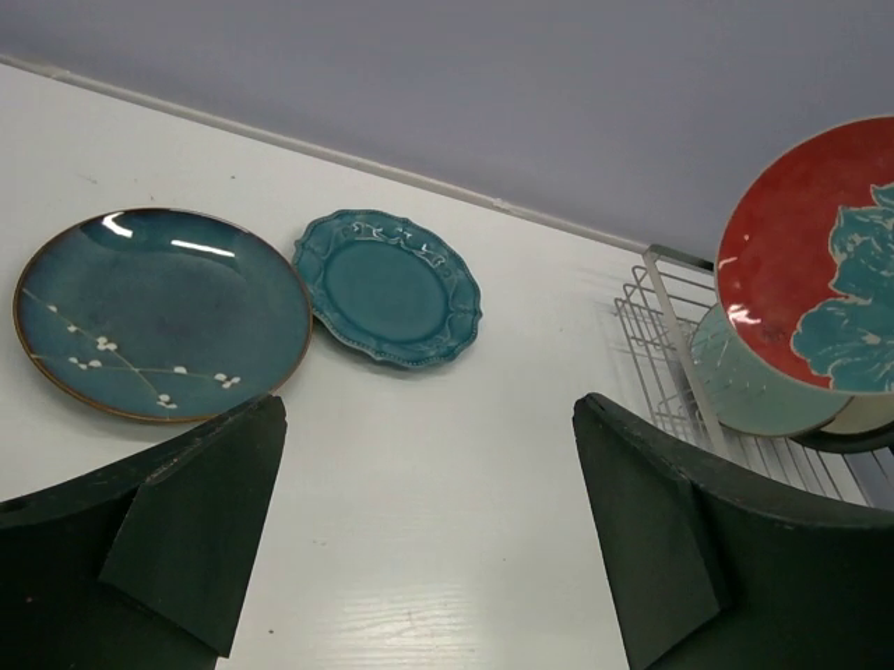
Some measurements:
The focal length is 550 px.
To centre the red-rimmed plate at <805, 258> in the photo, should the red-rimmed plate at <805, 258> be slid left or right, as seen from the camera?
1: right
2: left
2
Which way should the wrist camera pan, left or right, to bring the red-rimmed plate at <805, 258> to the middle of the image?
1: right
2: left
1
